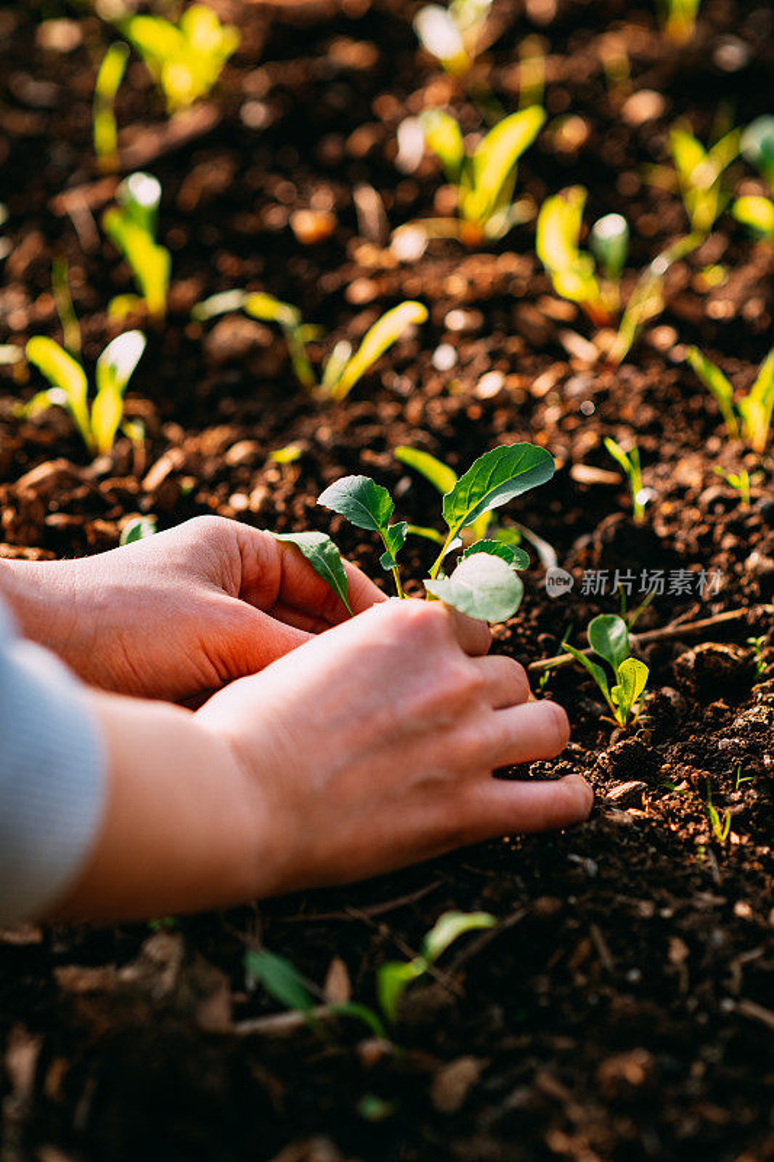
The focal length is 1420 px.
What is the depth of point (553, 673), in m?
0.430
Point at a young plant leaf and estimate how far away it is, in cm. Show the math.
Pixel: (495, 482)
Edges: (443, 516), (545, 451)
Apparent size = sqrt((545 - 443)**2 + (516 - 451)**2) = 121 px
True size ~ 3.3 cm
Distance from the camera = focal length * true size / apparent size = 1420 * 3.3 / 121 = 38.7 cm
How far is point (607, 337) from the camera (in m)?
0.550
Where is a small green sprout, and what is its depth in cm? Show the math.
Pixel: (462, 510)
Edges: (282, 539), (552, 475)
Apparent size = sqrt((552 - 282)**2 + (539 - 475)**2) = 277 px
True size ~ 7.6 cm
Distance from the camera = focal length * true size / apparent size = 1420 * 7.6 / 277 = 39.0 cm
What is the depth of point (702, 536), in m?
0.467
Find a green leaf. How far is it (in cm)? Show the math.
Pixel: (113, 387)
Edges: (98, 451), (128, 331)
Apparent size = sqrt((128 - 98)**2 + (451 - 331)**2) = 124 px
True size ~ 4.2 cm
Distance from the camera = focal length * true size / apparent size = 1420 * 4.2 / 124 = 48.1 cm
